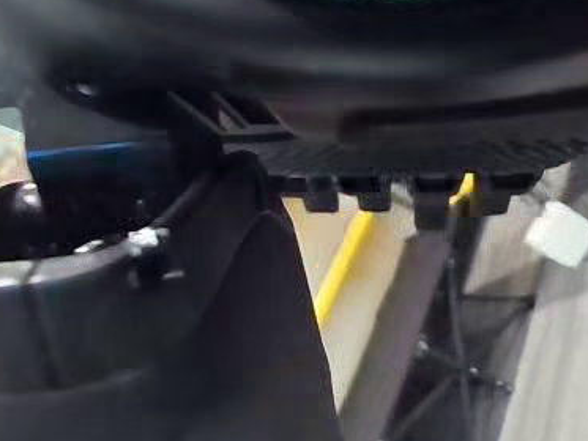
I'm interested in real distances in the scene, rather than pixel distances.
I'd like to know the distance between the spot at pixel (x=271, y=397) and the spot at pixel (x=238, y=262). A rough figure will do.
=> 20 millimeters
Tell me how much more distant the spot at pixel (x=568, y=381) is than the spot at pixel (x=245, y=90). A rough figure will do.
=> 943 millimeters
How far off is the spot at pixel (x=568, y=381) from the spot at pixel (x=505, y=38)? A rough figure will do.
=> 1192 millimeters
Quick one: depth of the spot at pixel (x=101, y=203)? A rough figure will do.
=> 64 millimeters
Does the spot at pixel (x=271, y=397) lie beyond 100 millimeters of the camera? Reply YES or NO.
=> NO
